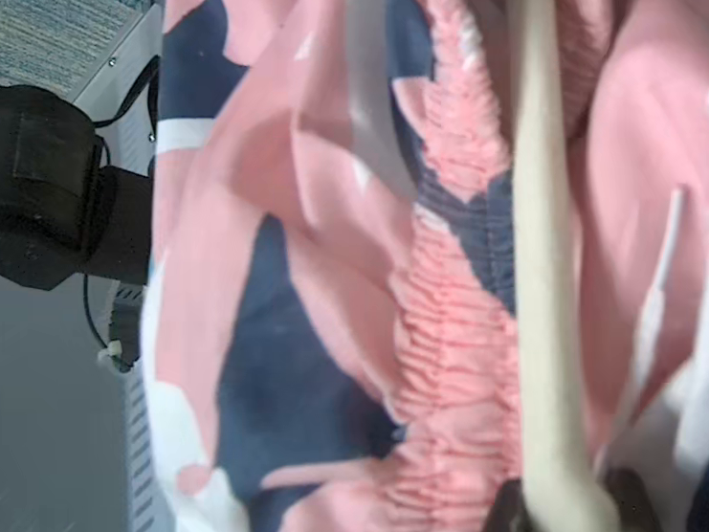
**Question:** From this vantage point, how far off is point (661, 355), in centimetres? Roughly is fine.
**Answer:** Around 9 centimetres.

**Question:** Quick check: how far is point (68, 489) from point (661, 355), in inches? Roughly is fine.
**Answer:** That's roughly 20 inches.

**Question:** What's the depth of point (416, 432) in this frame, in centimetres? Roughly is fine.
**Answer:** About 12 centimetres from the camera.

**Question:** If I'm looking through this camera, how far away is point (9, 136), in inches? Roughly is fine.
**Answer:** 16 inches, roughly.

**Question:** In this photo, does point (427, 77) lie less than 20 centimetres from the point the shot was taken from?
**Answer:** yes

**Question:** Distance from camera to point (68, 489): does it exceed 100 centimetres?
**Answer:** no

